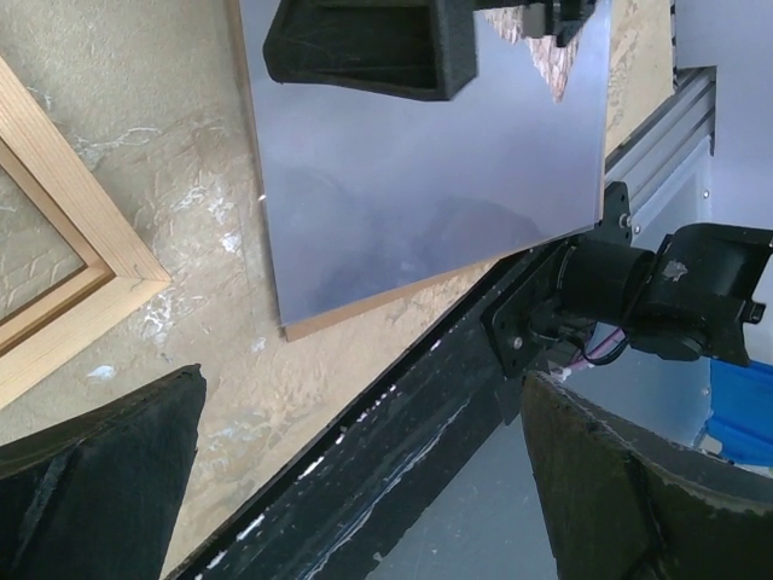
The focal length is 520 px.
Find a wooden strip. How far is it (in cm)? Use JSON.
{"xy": [99, 218], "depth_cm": 18.1}
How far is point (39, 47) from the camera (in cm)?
17.5
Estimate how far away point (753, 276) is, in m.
0.31
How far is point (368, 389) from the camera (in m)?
0.32
